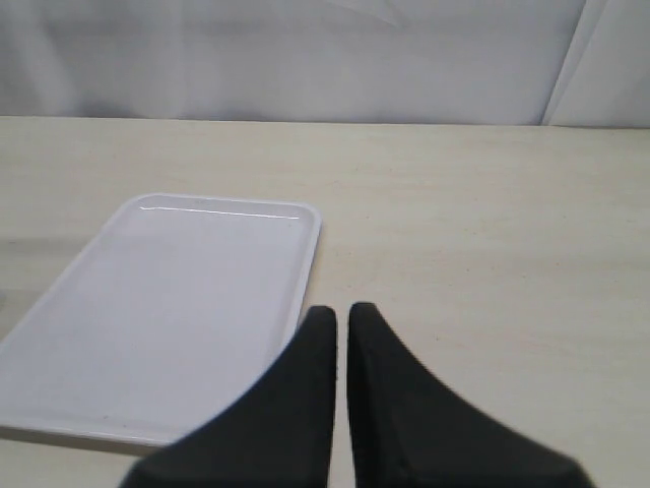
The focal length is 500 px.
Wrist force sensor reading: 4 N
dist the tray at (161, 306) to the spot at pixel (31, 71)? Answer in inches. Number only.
18.9
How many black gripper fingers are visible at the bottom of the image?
Two fingers
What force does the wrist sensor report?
The wrist sensor reports a force of 4 N.
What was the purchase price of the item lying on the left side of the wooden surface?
The price of that item cannot be determined from the photo.
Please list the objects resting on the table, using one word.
Tray
